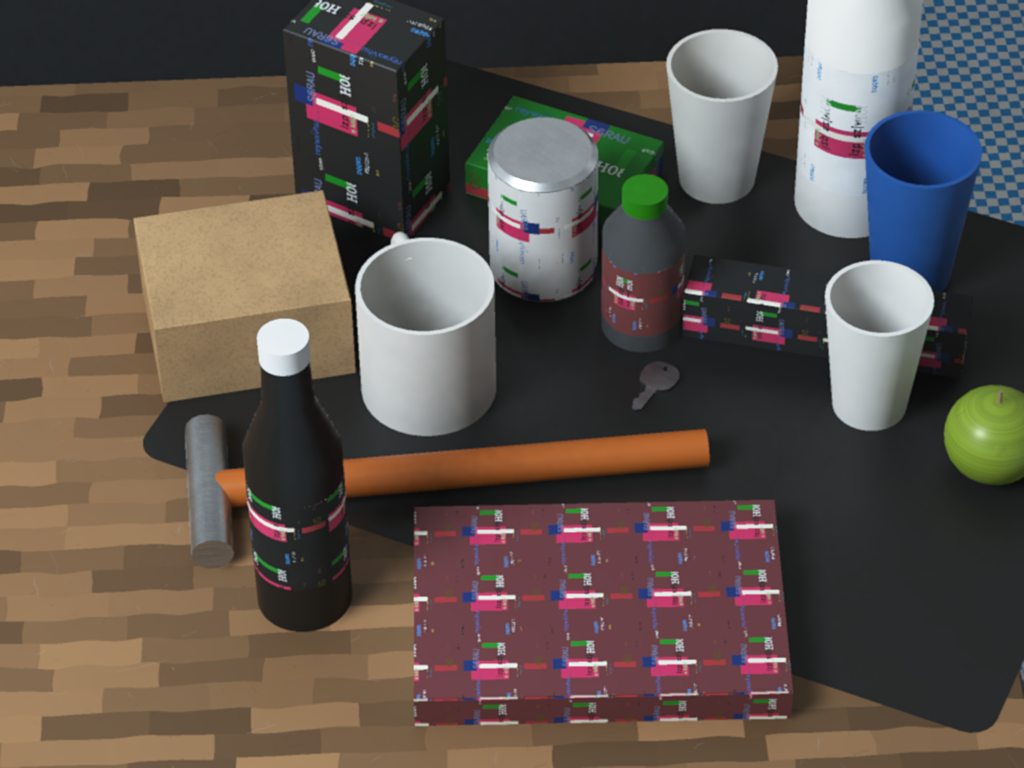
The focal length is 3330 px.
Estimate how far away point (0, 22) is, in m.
2.62
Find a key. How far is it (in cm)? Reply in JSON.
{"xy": [655, 382], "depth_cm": 222.4}
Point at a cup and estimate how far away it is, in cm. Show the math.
Pixel: (720, 111)
Edge pixels: (717, 29), (737, 199)
Apparent span = sqrt((737 - 717)**2 + (199 - 29)**2) = 171 px
Physical span ~ 12.0 cm
Distance = focal length * physical span / apparent span = 3330 * 12.0 / 171 = 233.7 cm
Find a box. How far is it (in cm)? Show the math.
Pixel: (240, 290)
Edge pixels: (146, 310), (345, 280)
Apparent span = sqrt((345 - 146)**2 + (310 - 280)**2) = 201 px
Physical span ~ 13.2 cm
Distance = focal length * physical span / apparent span = 3330 * 13.2 / 201 = 218.7 cm
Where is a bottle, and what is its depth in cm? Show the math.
Pixel: (643, 268)
Edge pixels: (602, 261), (684, 264)
Apparent span = sqrt((684 - 602)**2 + (264 - 261)**2) = 82 px
Physical span ~ 5.4 cm
Distance = focal length * physical span / apparent span = 3330 * 5.4 / 82 = 219.3 cm
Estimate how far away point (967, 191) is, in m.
2.21
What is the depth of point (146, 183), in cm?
237.1
